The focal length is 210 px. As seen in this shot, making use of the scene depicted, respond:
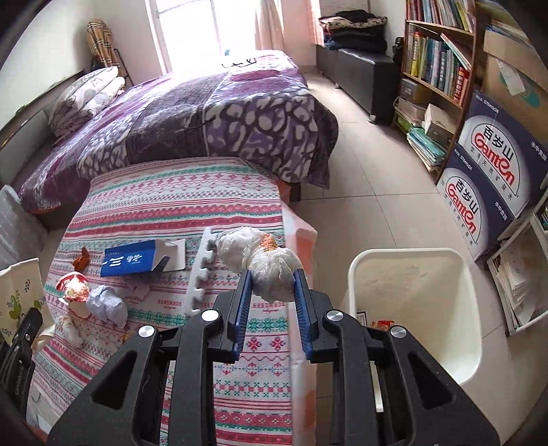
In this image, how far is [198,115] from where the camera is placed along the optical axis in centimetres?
45.3

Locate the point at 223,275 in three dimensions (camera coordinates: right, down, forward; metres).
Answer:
(-0.068, 0.068, 0.273)

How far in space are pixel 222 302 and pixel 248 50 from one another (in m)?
2.572

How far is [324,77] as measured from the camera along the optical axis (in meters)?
1.687

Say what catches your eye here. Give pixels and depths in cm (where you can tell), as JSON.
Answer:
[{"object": "white bin", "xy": [356, 274]}, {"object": "white foam strip", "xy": [202, 274], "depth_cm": 25.8}, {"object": "cup", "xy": [19, 292]}, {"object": "bookshelf", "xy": [435, 65]}, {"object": "crumpled white plastic wrapper", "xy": [267, 262], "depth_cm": 12.3}, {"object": "blue box", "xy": [132, 262], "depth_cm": 25.0}]

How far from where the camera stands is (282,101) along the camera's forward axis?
439 mm

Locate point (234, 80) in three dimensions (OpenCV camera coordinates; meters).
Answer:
(-0.133, -0.481, 0.583)

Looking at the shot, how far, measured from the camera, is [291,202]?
0.699 m

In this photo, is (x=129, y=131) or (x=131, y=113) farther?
(x=131, y=113)

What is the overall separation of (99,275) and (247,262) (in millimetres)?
351

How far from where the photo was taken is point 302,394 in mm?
178

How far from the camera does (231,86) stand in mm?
548

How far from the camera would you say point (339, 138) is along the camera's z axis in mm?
934

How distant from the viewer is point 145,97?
30.27 inches

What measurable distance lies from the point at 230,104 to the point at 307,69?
80.54 inches

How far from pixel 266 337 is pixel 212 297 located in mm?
87

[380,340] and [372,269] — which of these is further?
[372,269]

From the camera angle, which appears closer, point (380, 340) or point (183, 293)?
point (380, 340)
